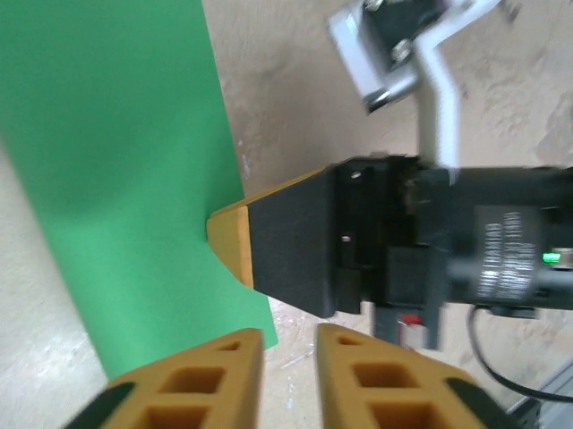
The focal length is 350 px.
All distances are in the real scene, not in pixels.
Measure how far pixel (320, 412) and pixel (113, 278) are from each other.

Approx. 179 mm.

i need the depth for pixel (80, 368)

Approx. 157 mm.

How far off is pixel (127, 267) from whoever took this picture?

Approx. 158 mm.

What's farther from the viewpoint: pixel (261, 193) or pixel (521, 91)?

Pixel (521, 91).

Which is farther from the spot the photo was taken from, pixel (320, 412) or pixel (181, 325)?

Pixel (320, 412).

